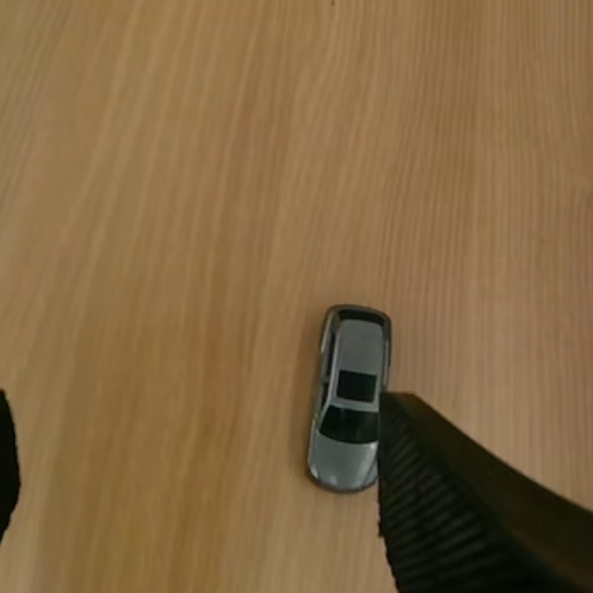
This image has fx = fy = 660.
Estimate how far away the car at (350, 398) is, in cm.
23.8
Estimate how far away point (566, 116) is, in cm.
31.0
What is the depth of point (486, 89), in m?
0.309
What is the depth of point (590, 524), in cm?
7.0
